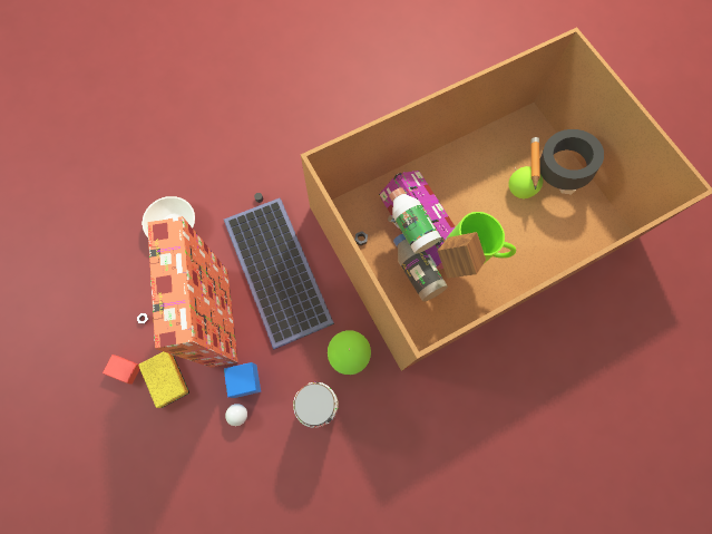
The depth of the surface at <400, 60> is 45.3 inches.
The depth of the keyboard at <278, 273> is 38.2 inches.
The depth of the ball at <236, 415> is 33.9 inches.
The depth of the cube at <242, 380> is 34.1 inches.
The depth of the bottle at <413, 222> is 34.0 inches.
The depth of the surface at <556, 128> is 42.9 inches.
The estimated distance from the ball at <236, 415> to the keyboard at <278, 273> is 11.2 inches.
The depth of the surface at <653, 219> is 37.6 inches.
